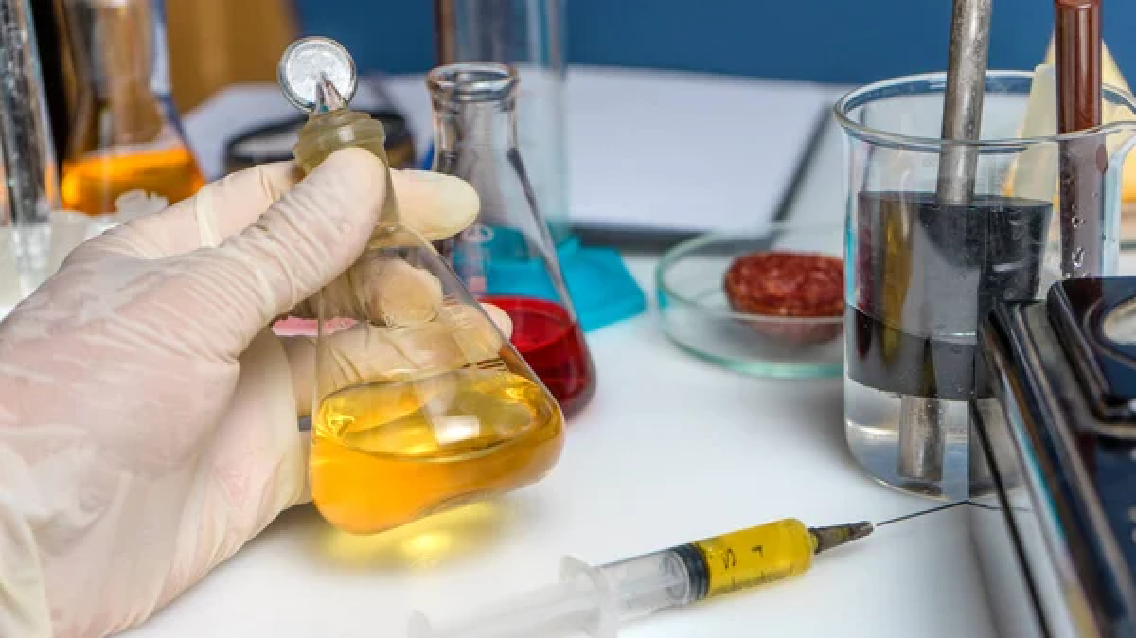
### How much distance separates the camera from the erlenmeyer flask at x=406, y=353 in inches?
roughly 26.2 inches

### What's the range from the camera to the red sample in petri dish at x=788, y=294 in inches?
roughly 31.5 inches

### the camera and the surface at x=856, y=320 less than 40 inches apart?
yes

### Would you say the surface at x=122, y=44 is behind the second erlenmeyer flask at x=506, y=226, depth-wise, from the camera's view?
yes

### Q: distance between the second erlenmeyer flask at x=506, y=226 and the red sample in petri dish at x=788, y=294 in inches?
roughly 4.7 inches

